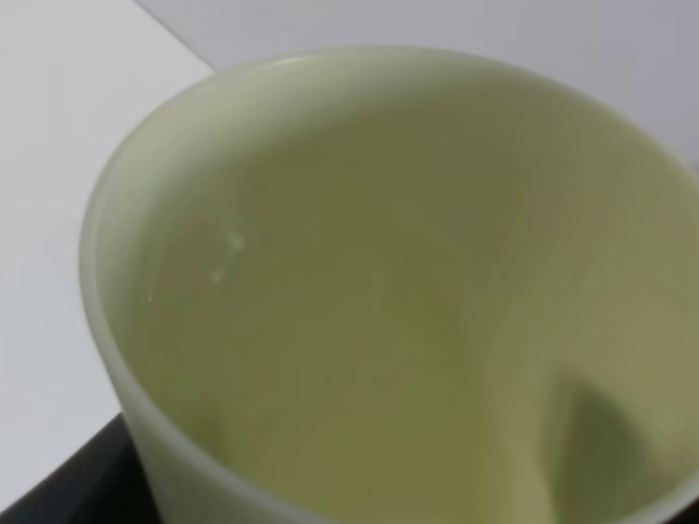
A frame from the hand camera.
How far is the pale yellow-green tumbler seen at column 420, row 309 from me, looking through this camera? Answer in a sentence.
The estimated depth of the pale yellow-green tumbler seen at column 420, row 309 from the camera is 6.0 inches.
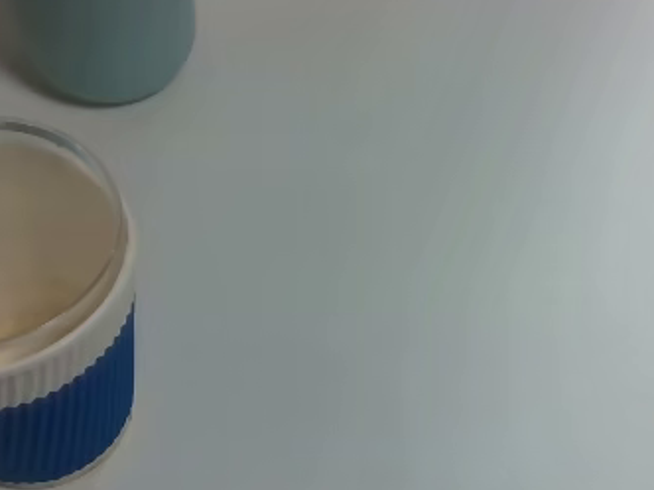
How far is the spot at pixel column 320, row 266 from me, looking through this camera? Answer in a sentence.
The estimated depth of the spot at pixel column 320, row 266 from the camera is 16.5 inches.
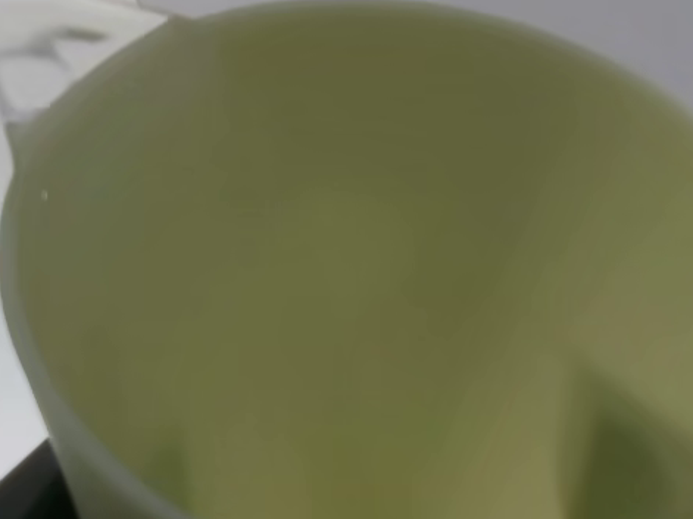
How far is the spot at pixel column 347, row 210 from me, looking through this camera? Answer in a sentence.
The estimated depth of the spot at pixel column 347, row 210 from the camera is 5.4 inches.
